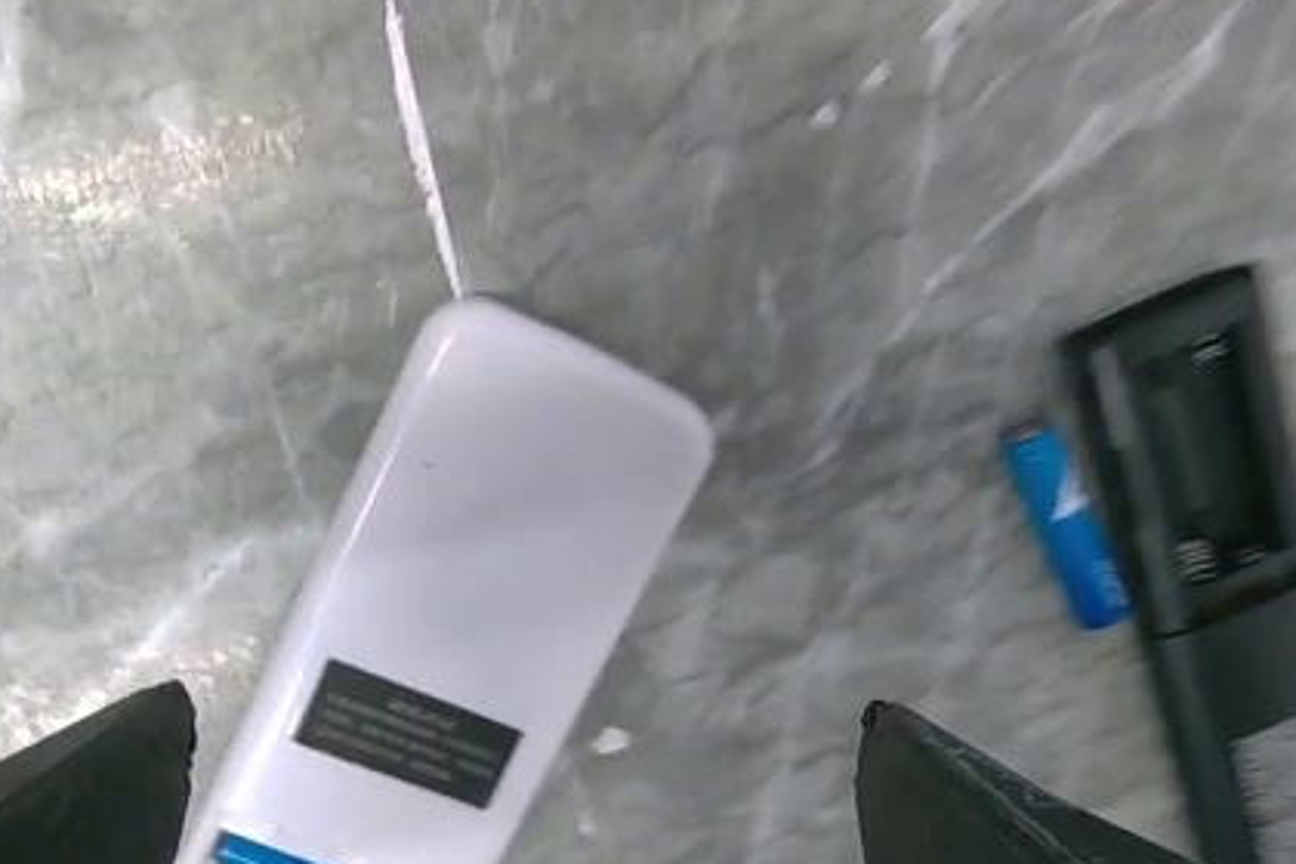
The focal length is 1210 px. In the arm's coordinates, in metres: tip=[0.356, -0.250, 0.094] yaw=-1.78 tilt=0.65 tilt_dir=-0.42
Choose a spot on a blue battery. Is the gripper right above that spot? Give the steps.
Blue battery: pixel (1072, 519)
Where the gripper would land: (483, 598)
Offset right in the image ≈ 0.110 m
Offset up in the image ≈ 0.010 m
Image right, in the arm's axes = (cos(yaw), sin(yaw)) = (cos(-1.78), sin(-1.78)) = (-0.208, -0.978)
Image up, in the arm's axes = (-sin(yaw), cos(yaw)) = (0.978, -0.208)
Move = offset right · image right + offset up · image up = 0.110 · (-0.208, -0.978) + 0.010 · (0.978, -0.208) = (-0.013, -0.110) m
New position = tip + move = (0.356, -0.250) + (-0.013, -0.110) = (0.343, -0.360) m
Length of the move = √((-0.013)² + (-0.110)²) = 0.111 m
Lined up (within 0.02 m)? 0.111 ≥ 0.02, so no
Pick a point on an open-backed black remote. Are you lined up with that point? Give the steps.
Open-backed black remote: pixel (1220, 643)
Where the gripper would land: (483, 598)
Offset right in the image ≈ 0.142 m
Offset up in the image ≈ -0.014 m
Image right, in the arm's axes = (cos(yaw), sin(yaw)) = (cos(-1.78), sin(-1.78)) = (-0.208, -0.978)
Image up, in the arm's axes = (-sin(yaw), cos(yaw)) = (0.978, -0.208)
Move = offset right · image right + offset up · image up = 0.142 · (-0.208, -0.978) + (-0.014) · (0.978, -0.208) = (-0.043, -0.136) m
New position = tip + move = (0.356, -0.250) + (-0.043, -0.136) = (0.313, -0.386) m
Length of the move = √((-0.043)² + (-0.136)²) = 0.143 m
Lined up (within 0.02 m)? 0.143 ≥ 0.02, so no
